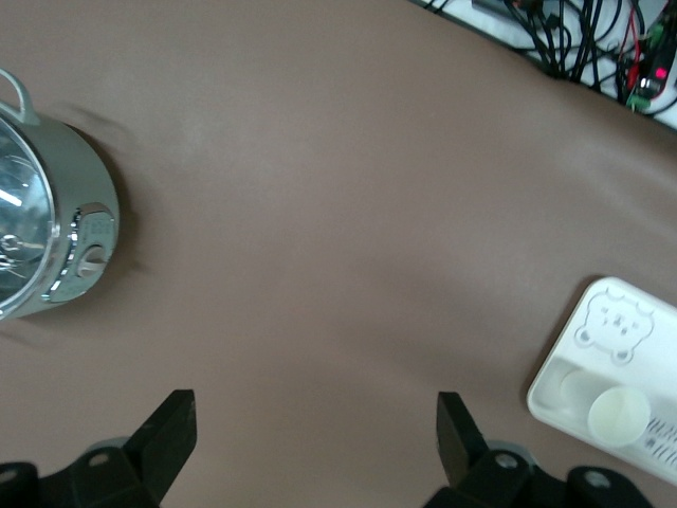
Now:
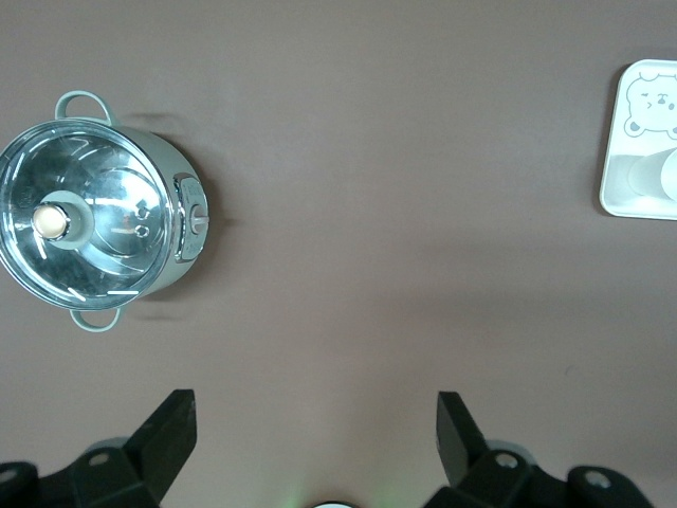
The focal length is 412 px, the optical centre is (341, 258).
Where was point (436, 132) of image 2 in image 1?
[394, 263]
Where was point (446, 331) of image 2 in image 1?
[326, 468]
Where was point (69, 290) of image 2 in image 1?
out of view
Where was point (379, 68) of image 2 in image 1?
[362, 174]
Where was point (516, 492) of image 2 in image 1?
on the gripper
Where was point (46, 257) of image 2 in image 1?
out of view
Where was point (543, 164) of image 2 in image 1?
[487, 337]
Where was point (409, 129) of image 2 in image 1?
[369, 249]
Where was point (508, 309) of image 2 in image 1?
[397, 468]
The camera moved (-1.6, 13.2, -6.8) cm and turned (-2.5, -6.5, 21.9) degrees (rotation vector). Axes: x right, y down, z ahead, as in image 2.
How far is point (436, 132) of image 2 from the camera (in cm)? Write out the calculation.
Match in image 1: (394, 263)
Lens distortion: small
Corrected for the turn = (394, 263) rotated by (2.5, 6.5, -21.9) degrees = (436, 216)
Disparity in y = 216 - 132 = 84 px
Pixels from centre = 216 - 258 = -42 px
Depth = (focal length × move down - pixels from centre × move ahead) / disparity = (412 × 13.2 - (-42) × (-6.8)) / 84 = (5438.4 - 285.6) / 84 = 5152.8 / 84 = 61.3 cm
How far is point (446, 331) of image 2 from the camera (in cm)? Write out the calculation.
Match in image 1: (326, 468)
Lens distortion: small
Corrected for the turn = (326, 468) rotated by (2.5, 6.5, -21.9) degrees = (447, 431)
Disparity in y = 431 - 331 = 100 px
Pixels from centre = 431 - 258 = 173 px
Depth = (focal length × move down - pixels from centre × move ahead) / disparity = (412 × 13.2 - 173 × (-6.8)) / 100 = (5438.4 - (-1176.4)) / 100 = 6614.8 / 100 = 66.1 cm
